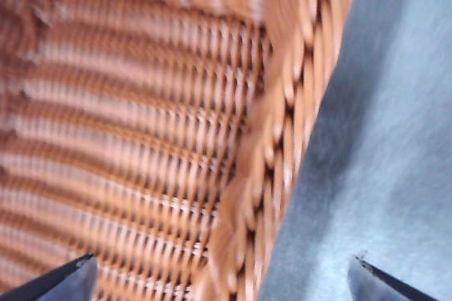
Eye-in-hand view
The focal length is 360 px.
**Question:** how far is the hand from the woven brown basket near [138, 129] at the finger tips
Answer in cm.
**Answer:** 9 centimeters

